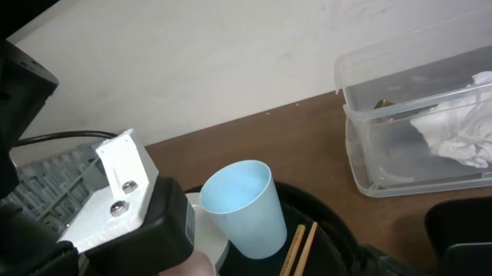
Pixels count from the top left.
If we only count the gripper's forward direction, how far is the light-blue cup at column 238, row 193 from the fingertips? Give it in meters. 0.205m
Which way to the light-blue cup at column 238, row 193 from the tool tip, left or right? right
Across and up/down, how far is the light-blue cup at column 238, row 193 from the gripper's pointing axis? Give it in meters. right: 0.027m / down: 0.107m
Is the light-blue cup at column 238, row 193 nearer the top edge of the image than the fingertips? yes
